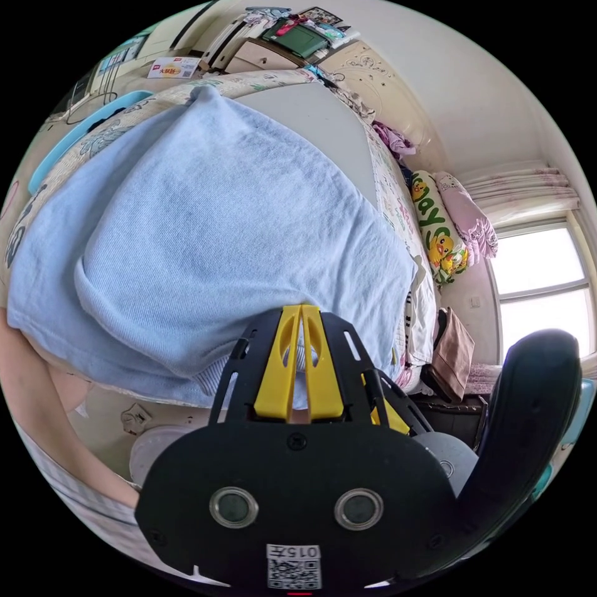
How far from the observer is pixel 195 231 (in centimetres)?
11.5

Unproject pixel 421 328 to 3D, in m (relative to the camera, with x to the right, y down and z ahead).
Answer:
(0.444, 0.106, 0.538)

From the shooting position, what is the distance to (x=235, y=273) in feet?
0.46

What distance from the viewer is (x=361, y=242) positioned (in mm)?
257

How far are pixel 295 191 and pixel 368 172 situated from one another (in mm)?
531

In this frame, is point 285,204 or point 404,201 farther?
point 404,201

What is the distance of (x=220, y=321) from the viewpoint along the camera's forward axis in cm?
13.1

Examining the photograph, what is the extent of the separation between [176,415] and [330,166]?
31.25 inches

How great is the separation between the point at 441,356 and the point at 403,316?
39.6 cm

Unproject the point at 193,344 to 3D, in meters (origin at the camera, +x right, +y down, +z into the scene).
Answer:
(-0.078, 0.034, 0.114)

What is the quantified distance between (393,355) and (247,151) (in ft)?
1.47

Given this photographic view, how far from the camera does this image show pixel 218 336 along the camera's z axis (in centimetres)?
12.9

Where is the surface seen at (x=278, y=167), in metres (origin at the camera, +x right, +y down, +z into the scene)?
(-0.024, -0.150, 0.171)

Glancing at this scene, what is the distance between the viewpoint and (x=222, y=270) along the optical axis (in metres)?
0.13

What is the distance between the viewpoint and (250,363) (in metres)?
0.08

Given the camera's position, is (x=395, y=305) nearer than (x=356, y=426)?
No

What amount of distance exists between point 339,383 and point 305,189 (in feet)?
0.70

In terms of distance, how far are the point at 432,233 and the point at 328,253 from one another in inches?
51.60

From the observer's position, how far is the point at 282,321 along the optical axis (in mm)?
109

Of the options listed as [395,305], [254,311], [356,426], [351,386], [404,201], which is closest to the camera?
[356,426]

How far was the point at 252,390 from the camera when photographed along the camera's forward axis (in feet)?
0.22

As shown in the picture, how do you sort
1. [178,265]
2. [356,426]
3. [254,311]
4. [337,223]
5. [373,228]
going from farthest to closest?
[373,228] > [337,223] > [254,311] > [178,265] > [356,426]

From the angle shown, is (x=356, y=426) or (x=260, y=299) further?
(x=260, y=299)
